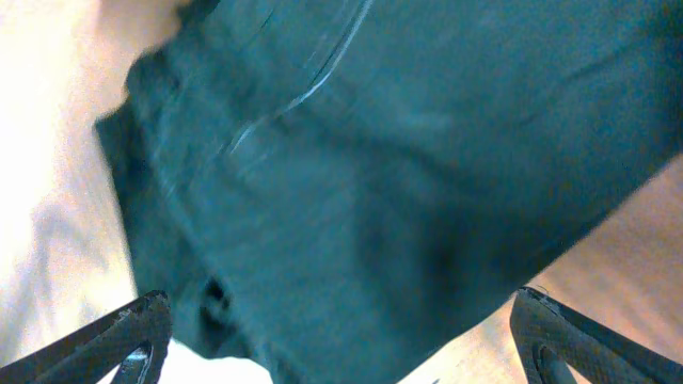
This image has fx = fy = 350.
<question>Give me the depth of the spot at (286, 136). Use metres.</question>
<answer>0.191 m or so.</answer>
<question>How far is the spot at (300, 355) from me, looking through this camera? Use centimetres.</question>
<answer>16.9 cm, roughly.</answer>
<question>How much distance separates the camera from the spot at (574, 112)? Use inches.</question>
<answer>The spot at (574, 112) sits about 7.0 in away.</answer>
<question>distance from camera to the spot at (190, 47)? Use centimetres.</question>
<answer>Its depth is about 22.5 cm.</answer>
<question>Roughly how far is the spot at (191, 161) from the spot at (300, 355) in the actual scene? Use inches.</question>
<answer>Close to 4.8 in.</answer>
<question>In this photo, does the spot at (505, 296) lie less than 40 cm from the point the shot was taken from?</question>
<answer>yes</answer>
